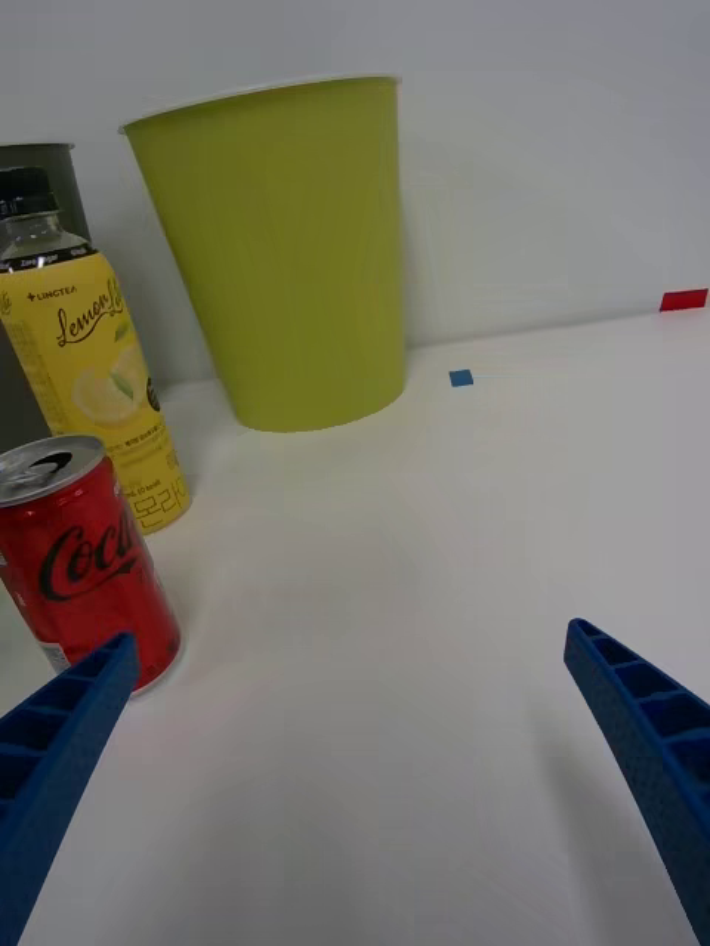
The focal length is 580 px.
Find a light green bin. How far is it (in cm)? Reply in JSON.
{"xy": [287, 238], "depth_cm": 38.8}
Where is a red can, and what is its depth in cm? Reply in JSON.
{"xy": [70, 547], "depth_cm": 20.6}
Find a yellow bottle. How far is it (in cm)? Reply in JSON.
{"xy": [65, 314], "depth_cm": 29.5}
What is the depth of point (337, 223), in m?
0.39
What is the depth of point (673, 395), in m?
0.42
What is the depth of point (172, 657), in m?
0.26
